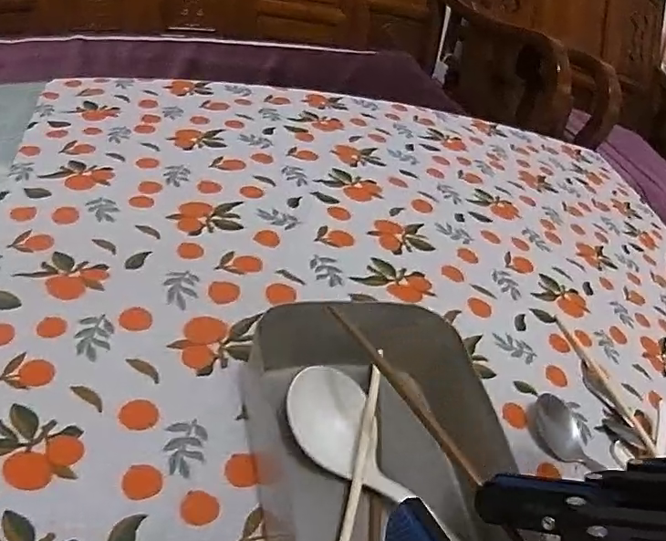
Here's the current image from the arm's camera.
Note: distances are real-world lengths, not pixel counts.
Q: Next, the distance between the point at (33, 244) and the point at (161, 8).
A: 98.6 centimeters.
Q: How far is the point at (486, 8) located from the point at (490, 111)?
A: 48.9 centimeters.
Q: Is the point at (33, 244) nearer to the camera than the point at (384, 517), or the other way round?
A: The point at (384, 517).
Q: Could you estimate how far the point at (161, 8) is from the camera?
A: 114.9 centimeters.
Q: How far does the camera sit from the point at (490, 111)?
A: 107.2 centimeters.
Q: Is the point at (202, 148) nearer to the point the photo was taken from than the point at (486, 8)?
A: Yes.
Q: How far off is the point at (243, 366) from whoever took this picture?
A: 33.1 centimeters.
